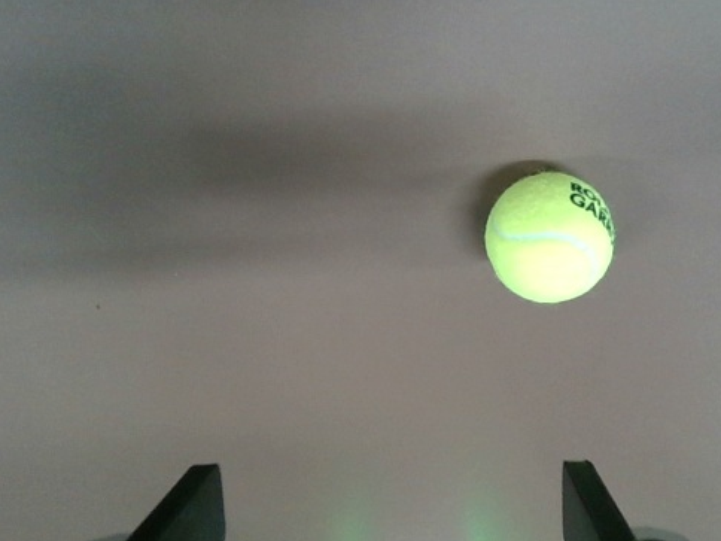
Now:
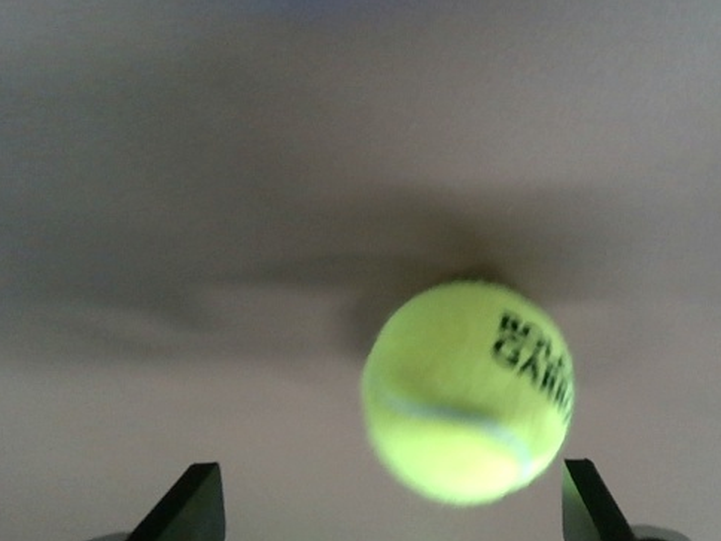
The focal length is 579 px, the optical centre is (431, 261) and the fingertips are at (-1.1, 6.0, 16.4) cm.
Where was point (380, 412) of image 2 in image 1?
[500, 242]
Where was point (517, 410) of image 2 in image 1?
[587, 233]
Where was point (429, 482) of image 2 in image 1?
[535, 283]
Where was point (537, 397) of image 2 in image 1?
[597, 223]
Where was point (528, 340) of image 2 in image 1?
[587, 195]
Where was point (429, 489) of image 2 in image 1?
[535, 291]
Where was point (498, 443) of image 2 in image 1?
[578, 250]
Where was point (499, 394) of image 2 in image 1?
[576, 222]
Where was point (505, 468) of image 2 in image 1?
[582, 268]
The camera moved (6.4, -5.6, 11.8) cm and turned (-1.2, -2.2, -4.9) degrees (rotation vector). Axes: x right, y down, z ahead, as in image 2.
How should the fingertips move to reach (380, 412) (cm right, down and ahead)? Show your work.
Same point in image 1: (500, 242)
Lens distortion: small
Without the rotation = (500, 242) rotated by (1.2, 2.2, 4.9) degrees = (525, 237)
Shift in y = 237 − 412 = -175 px
Pixels from centre = 237 − 261 = -24 px
Depth = (focal length × move down − pixels from centre × move ahead) / shift = (579 × (-5.6) − (-24) × 11.8) / (-175) = (-3242.4 − (-283.2)) / (-175) = -2959.2 / (-175) = 16.9 cm
Right of the camera = (x − centre x) × depth / focal length = (380 − 431) × 16.9 / 579 = -1.5 cm
Down from the camera = (y − centre y) × depth / focal length = (412 − 261) × 16.9 / 579 = 4.4 cm
Offset = (right, down, depth) − fingertips = (-1.5, 4.4, 16.9) − (-1.1, 6.0, 16.4) = (-0.4, -1.6, 0.5) cm
Between the fingers? maybe
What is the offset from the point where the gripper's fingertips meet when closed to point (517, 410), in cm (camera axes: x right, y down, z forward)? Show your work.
Same point in image 1: (587, 233)
Lens distortion: small
Without the rotation = (587, 233) rotated by (1.2, 2.2, 4.9) degrees = (614, 235)
Shift in y = 235 − 410 = -175 px
Pixels from centre = 235 − 261 = -26 px
Depth = (focal length × move down − pixels from centre × move ahead) / shift = (579 × (-5.6) − (-26) × 11.8) / (-175) = (-3242.4 − (-306.8)) / (-175) = -2935.6 / (-175) = 16.8 cm
Right of the camera = (x − centre x) × depth / focal length = (517 − 431) × 16.8 / 579 = 2.5 cm
Down from the camera = (y − centre y) × depth / focal length = (410 − 261) × 16.8 / 579 = 4.3 cm
Offset = (right, down, depth) − fingertips = (2.5, 4.3, 16.8) − (-1.1, 6.0, 16.4) = (3.6, -1.7, 0.4) cm
Between the fingers? maybe
